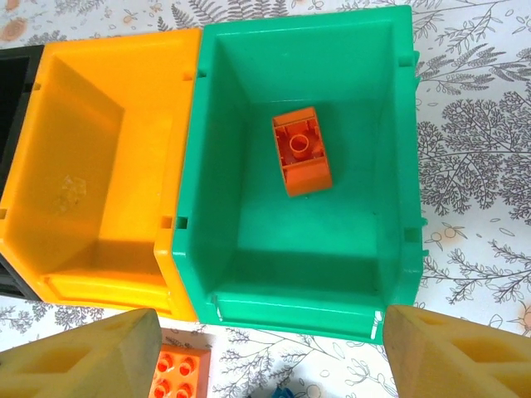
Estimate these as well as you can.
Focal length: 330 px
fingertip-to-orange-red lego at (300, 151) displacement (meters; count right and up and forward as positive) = [0.022, 0.008, 0.143]
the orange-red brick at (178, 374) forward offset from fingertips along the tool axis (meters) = 0.073
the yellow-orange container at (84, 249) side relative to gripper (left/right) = left
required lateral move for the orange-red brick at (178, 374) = left
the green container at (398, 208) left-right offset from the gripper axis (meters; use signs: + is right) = 0.061
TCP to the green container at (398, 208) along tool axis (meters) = 0.065
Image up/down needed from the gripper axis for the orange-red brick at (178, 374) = down
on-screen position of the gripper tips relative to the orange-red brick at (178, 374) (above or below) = above
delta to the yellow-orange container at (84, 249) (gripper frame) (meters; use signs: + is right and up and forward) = [-0.144, -0.071, 0.142]
